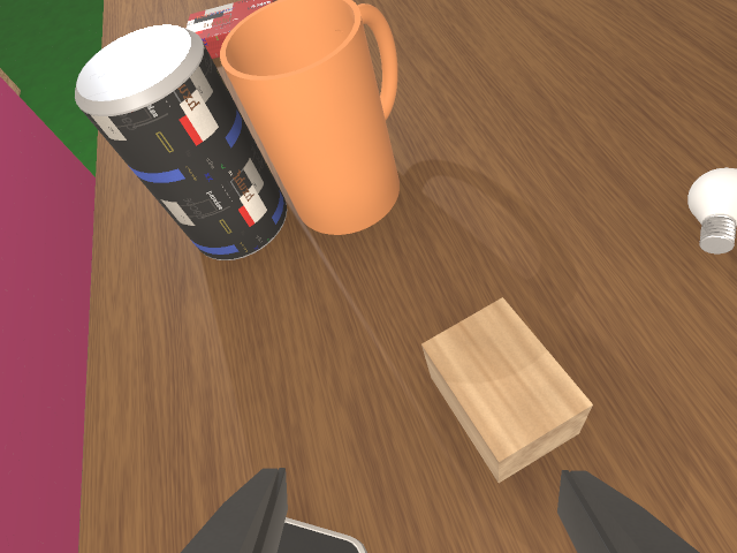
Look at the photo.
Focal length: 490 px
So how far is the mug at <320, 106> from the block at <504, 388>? Around 15.0 cm
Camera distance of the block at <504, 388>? Around 19.4 cm
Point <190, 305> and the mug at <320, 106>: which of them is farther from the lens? Point <190, 305>
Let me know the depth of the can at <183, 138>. Around 23.5 cm
